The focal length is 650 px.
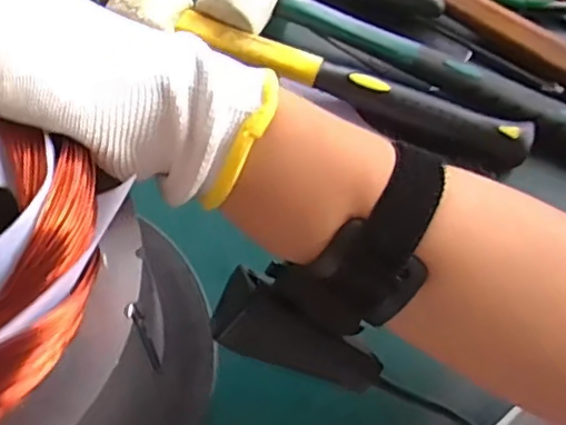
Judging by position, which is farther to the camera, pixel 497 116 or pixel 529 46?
pixel 529 46

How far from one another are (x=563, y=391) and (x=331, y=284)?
93 mm

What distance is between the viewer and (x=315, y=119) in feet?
0.75

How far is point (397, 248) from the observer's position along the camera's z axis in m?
0.23

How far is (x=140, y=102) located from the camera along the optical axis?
0.680ft

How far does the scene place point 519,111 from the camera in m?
0.42

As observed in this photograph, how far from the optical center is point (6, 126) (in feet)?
0.65

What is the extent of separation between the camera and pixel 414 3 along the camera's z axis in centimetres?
44.1

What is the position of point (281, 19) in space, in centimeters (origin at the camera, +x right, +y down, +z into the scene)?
(-0.1, -14.0, 46.4)

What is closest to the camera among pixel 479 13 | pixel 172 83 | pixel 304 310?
pixel 172 83

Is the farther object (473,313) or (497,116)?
(497,116)

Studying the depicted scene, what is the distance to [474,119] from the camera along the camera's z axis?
0.41 metres

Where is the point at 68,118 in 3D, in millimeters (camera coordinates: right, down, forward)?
(-65, -29, 194)

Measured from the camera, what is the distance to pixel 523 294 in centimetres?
23.8

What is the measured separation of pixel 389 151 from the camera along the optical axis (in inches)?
9.39

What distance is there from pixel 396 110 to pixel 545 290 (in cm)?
20.5

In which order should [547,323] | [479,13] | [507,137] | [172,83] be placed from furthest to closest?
[479,13] > [507,137] > [547,323] > [172,83]

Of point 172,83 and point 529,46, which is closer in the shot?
point 172,83

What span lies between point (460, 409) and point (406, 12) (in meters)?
0.26

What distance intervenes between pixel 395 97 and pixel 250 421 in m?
0.21

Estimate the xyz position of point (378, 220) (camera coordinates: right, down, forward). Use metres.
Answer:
(0.033, 0.003, 0.230)

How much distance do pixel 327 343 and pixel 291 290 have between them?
1.22 inches

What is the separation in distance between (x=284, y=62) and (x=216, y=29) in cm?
5.3
